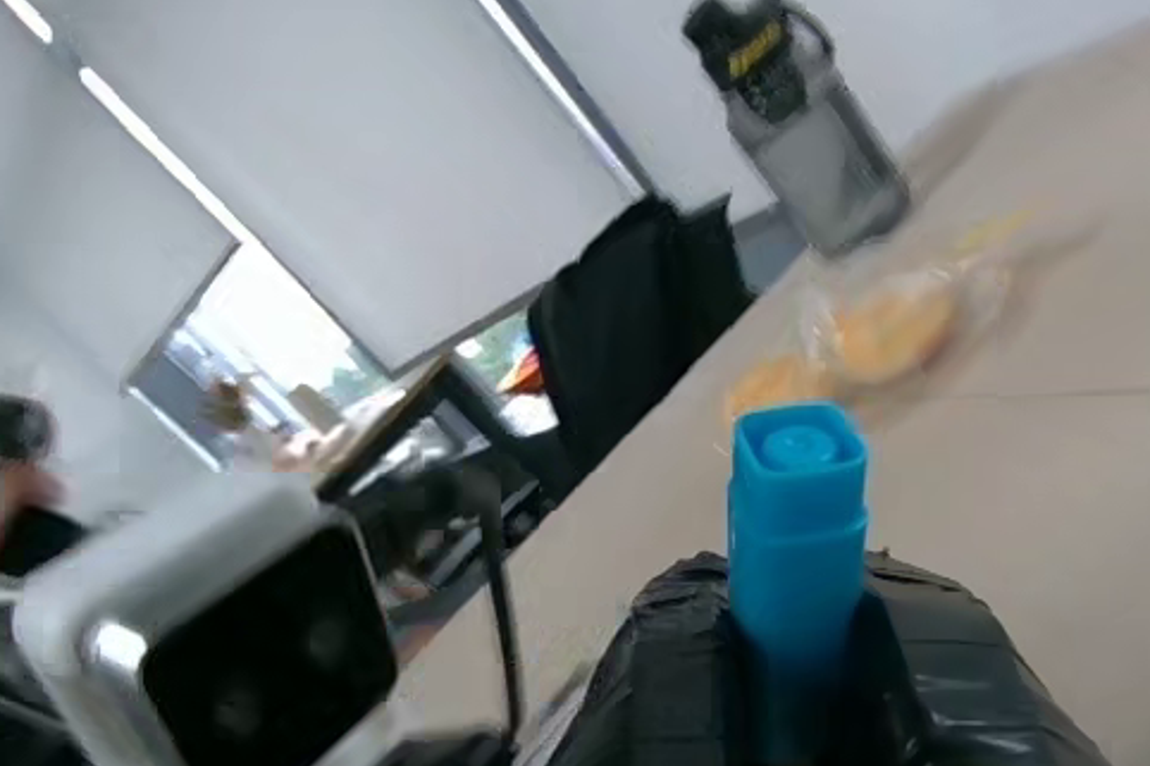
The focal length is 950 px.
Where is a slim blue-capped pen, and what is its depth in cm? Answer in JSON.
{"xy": [793, 538], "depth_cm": 7.3}
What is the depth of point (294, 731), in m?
0.14
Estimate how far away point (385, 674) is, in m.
0.15
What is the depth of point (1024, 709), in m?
0.07
